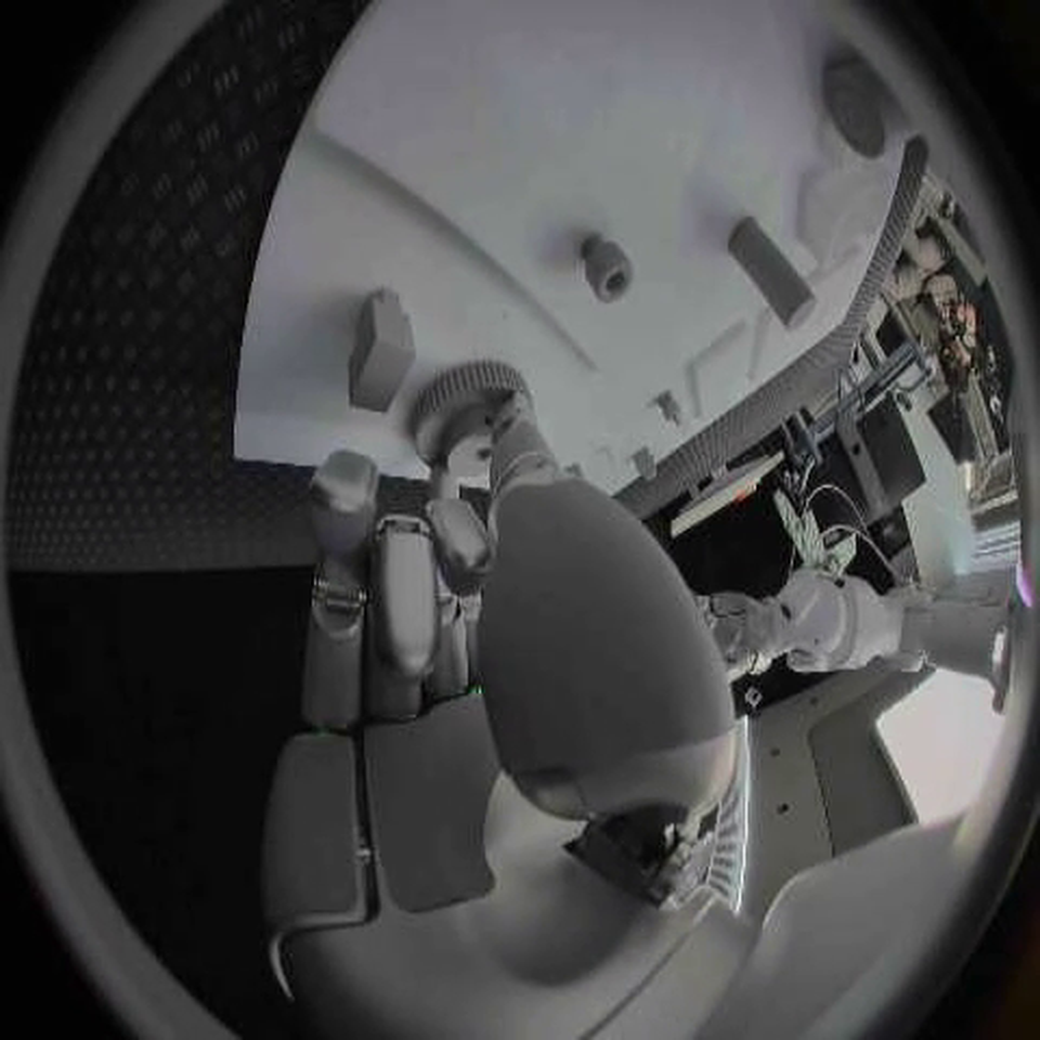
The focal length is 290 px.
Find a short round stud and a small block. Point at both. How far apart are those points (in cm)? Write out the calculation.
Short round stud: pixel (607, 265), depth ≈ 6.6 cm
Small block: pixel (382, 349), depth ≈ 6.5 cm
Difference across the image ≈ 6.3 cm
Depth difference = 6.6 − 6.5 = 0.1 cm
Total distance = √(difference across the image² + depth difference²) = √(6.3² + 0.1²) = 6.3 cm
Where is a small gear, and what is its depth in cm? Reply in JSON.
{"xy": [469, 404], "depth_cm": 11.9}
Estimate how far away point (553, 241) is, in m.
0.069
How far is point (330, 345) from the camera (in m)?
0.081
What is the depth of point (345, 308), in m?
0.074
